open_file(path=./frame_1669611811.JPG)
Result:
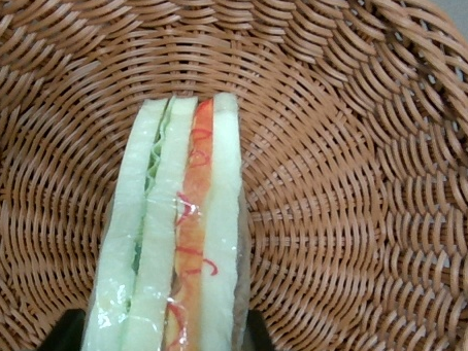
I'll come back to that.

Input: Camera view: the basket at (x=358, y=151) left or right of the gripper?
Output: right
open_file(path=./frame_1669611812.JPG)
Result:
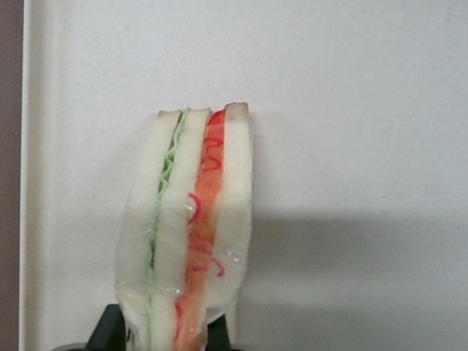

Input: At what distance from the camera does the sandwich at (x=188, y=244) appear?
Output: roughly 14.4 centimeters
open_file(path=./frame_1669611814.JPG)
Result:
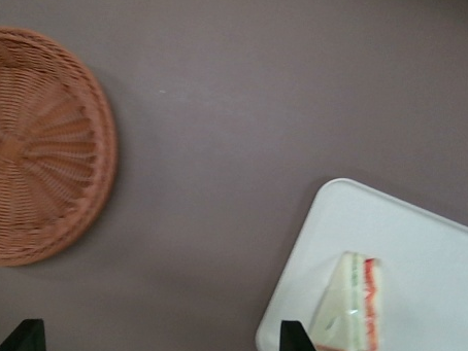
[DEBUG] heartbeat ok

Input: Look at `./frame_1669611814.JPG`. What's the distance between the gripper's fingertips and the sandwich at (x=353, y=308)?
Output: roughly 42.2 centimeters
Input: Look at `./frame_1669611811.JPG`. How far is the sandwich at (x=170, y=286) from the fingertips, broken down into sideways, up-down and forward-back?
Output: right: 0.4 centimeters; up: 2.7 centimeters; back: 2.5 centimeters
